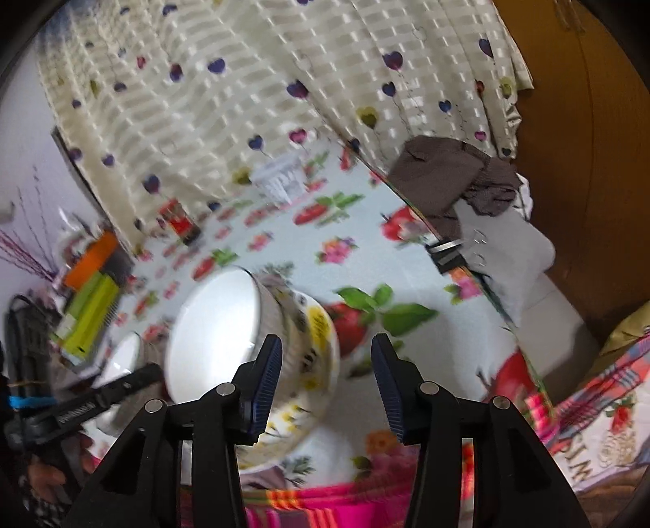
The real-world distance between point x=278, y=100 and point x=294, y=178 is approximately 12.8 inches.
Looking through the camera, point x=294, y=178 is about 18.2 inches away.
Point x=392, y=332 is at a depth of 8.4 inches.
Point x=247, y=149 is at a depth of 25.3 inches.
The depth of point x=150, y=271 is 26.4 inches.
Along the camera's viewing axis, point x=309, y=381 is 7.8 inches out.
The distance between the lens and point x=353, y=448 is 6.1 inches.
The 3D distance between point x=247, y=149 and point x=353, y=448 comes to 29.2 inches.
